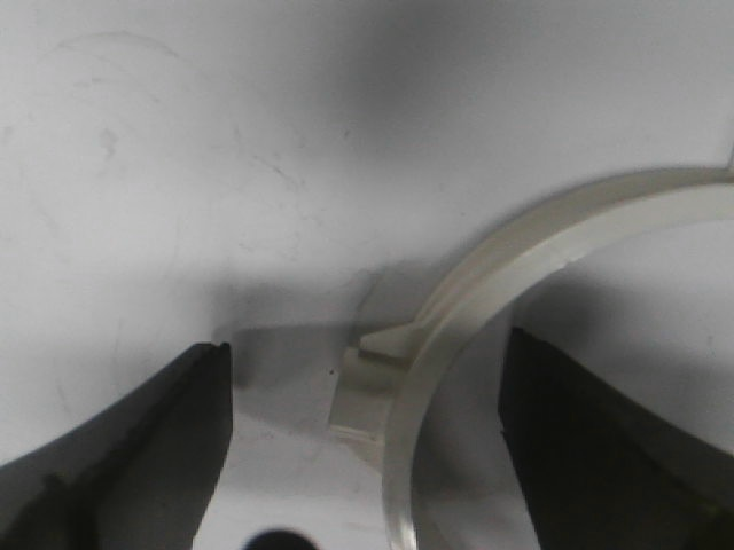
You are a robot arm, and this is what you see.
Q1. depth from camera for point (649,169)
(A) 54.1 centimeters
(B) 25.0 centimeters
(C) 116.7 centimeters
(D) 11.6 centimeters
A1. (D) 11.6 centimeters

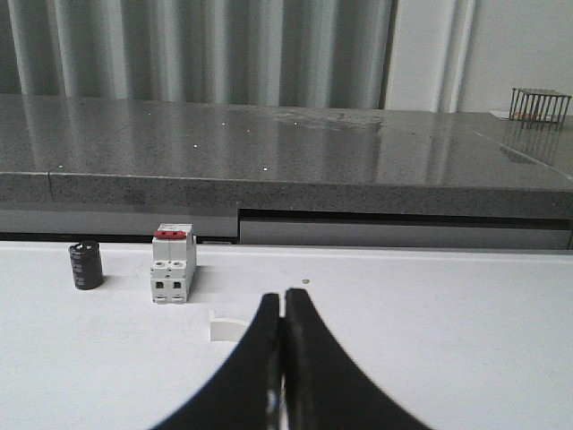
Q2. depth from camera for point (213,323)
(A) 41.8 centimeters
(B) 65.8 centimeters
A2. (A) 41.8 centimeters

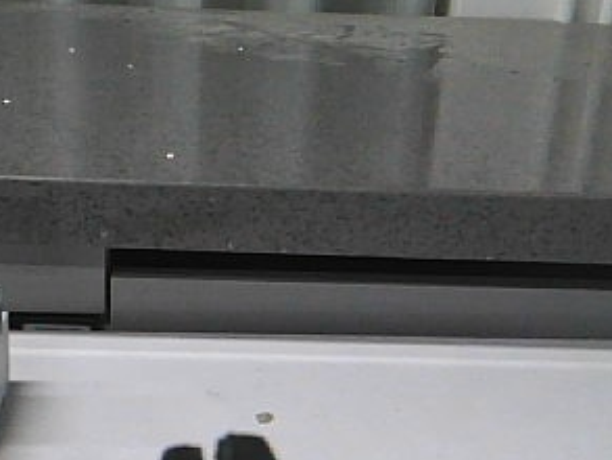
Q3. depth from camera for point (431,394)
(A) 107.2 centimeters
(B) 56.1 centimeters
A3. (B) 56.1 centimeters

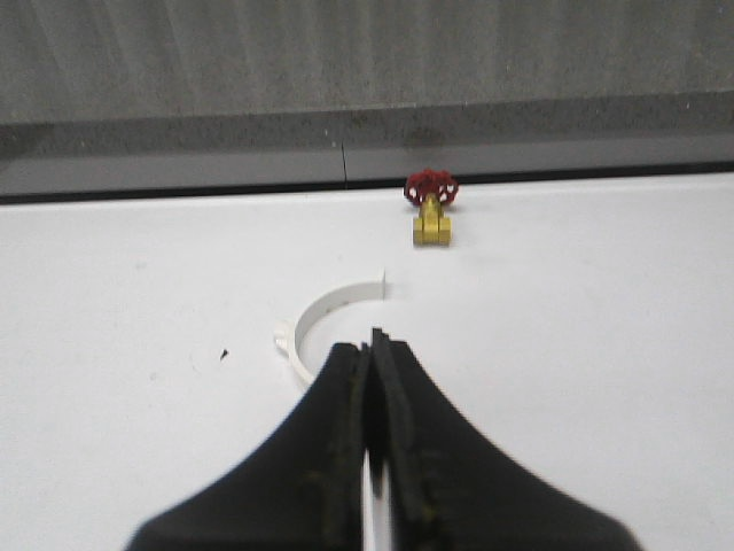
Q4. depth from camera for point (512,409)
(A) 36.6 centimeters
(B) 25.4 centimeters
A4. (A) 36.6 centimeters

